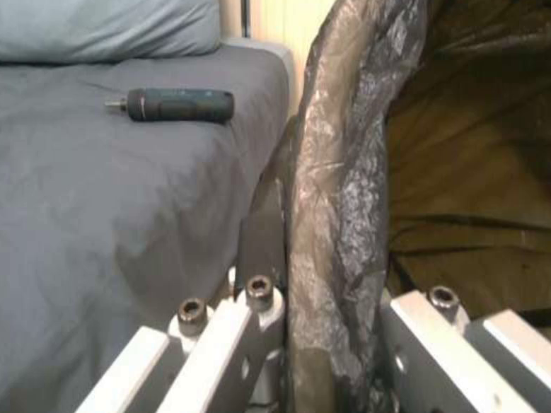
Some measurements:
* **camera distance difference the spot at pixel [242, 310] vs the spot at pixel [461, 370]:** 2 cm
* **distance camera to the spot at pixel [81, 116]:** 54 cm
* **depth of the spot at pixel [279, 31]:** 90 cm
* **camera range gap the spot at pixel [238, 33] over the spot at pixel [538, 384]:** 85 cm
* **camera-to-spot at pixel [75, 114] distance:** 55 cm
